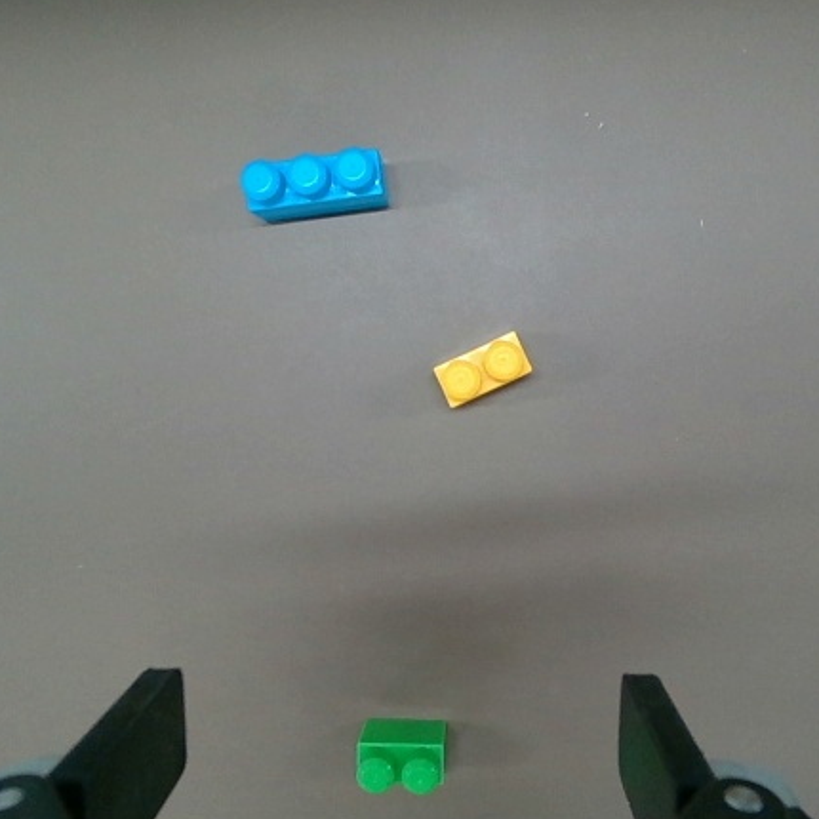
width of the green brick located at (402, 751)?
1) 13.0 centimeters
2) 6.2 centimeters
2)
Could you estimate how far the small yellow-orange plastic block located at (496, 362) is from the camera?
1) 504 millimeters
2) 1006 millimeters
1)
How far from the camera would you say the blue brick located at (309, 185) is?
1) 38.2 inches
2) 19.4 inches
2)
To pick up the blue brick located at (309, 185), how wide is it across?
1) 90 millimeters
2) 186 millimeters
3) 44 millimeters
3)
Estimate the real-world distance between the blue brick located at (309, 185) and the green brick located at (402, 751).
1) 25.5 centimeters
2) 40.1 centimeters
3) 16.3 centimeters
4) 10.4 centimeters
2)
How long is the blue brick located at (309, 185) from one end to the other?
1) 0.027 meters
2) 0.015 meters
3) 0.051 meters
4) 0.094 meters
4)
